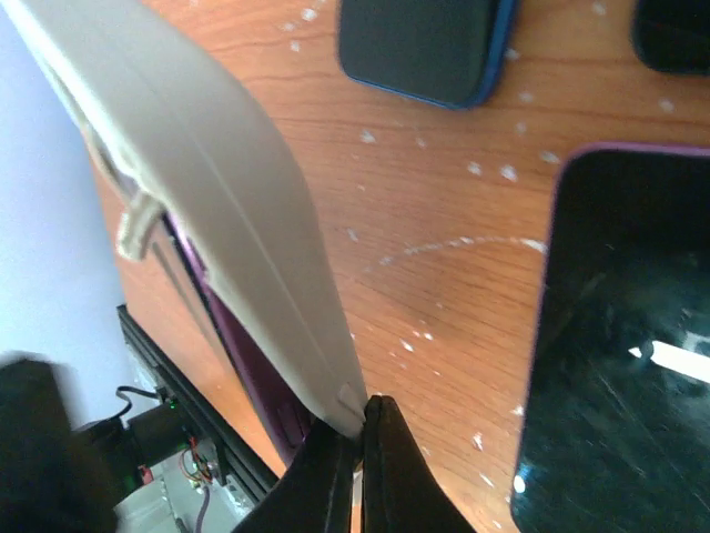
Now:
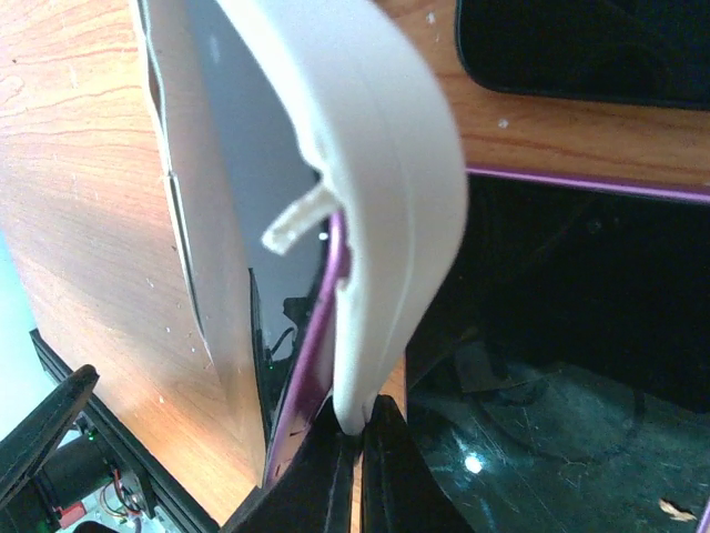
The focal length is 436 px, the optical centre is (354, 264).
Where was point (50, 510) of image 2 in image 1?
[136, 467]
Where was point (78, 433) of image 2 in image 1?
[158, 402]
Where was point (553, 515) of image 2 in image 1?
[687, 480]
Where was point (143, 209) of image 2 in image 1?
hidden
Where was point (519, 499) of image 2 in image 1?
[649, 463]
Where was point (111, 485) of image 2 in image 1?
[188, 451]
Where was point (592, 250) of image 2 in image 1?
out of view
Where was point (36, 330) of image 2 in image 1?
[123, 305]
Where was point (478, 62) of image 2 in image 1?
[653, 48]
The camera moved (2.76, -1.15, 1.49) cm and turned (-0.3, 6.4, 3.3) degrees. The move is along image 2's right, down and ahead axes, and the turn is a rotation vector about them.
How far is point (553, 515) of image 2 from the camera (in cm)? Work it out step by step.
Same point in image 1: (687, 480)
Lens distortion: small
With the camera's turn undone = (687, 480) rotated by (0.3, -6.4, -3.3) degrees = (626, 445)
Parallax in x = 626 − 553 = 73 px
Pixels from centre = 626 − 354 = 272 px
Depth = (focal length × move right − pixels from centre × move ahead) / parallax = (436 × 2.76 − 272 × 1.49) / 73 = (1203.36 − 405.28) / 73 = 798.08 / 73 = 10.9 cm
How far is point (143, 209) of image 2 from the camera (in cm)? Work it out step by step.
Same point in image 1: hidden, so can't triangulate
Estimated depth ≈ 23.3 cm
